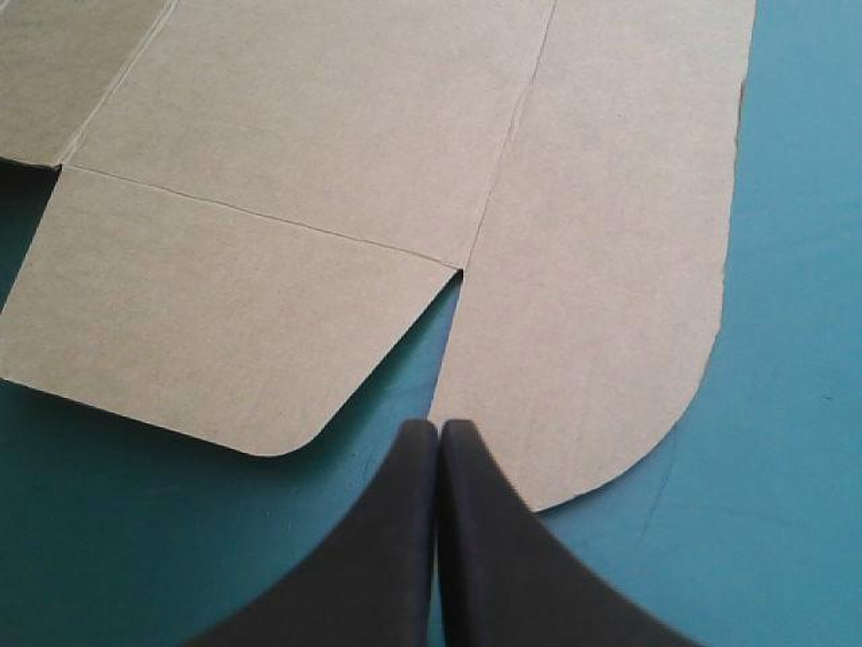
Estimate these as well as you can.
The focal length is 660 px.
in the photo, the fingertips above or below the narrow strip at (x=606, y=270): Below.
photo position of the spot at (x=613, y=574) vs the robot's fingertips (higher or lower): Lower.
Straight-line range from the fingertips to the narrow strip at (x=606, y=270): 145 millimeters.
